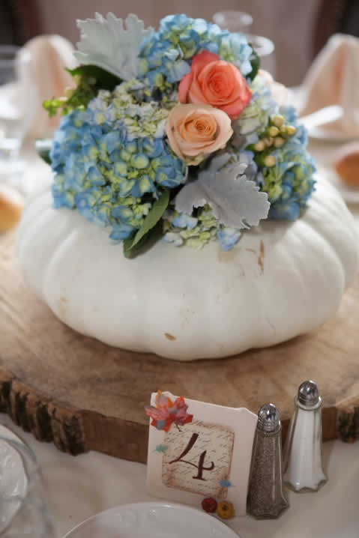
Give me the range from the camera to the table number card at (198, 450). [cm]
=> approximately 98.6 centimetres
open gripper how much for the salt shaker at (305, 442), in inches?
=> approximately 1.4 inches
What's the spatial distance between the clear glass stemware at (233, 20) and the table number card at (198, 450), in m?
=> approximately 0.734 metres
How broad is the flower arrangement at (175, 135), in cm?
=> approximately 27.3 centimetres
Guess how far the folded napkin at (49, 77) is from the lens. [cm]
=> approximately 152.3 centimetres
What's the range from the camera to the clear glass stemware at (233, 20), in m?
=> approximately 1.474 metres
